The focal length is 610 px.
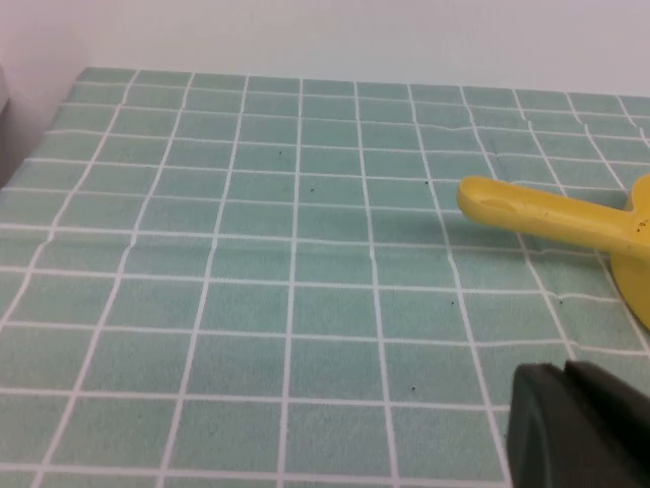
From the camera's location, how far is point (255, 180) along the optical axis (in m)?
0.434

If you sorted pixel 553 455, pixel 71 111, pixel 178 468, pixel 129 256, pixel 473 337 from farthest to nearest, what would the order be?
pixel 71 111
pixel 129 256
pixel 473 337
pixel 178 468
pixel 553 455

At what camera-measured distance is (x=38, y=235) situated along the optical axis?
0.373 meters

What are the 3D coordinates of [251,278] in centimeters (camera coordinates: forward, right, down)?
(35.5, -4.1, 1.5)

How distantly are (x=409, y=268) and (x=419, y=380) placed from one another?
0.276 ft

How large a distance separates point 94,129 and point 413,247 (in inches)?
10.43

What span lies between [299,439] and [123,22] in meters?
0.414

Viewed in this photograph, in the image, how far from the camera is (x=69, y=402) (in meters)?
0.284

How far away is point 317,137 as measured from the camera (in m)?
0.487

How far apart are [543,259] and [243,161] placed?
22.0 centimetres

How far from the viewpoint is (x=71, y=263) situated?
35.5 cm

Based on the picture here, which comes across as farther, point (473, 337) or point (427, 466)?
point (473, 337)

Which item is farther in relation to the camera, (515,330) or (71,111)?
(71,111)

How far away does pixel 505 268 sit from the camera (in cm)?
37.4

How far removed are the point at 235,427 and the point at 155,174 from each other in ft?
0.718

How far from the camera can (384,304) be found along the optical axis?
1.130 feet

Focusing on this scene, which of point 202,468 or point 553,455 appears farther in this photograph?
point 202,468

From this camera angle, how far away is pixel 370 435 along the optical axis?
27.8 cm

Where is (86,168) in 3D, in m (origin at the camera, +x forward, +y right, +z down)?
(0.433, -0.164, -0.059)

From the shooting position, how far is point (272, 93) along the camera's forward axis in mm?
542

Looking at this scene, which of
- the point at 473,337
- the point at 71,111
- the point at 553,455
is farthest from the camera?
the point at 71,111

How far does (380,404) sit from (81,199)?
0.790 ft

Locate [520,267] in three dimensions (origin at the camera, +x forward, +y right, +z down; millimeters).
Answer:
(375, 121, 9)
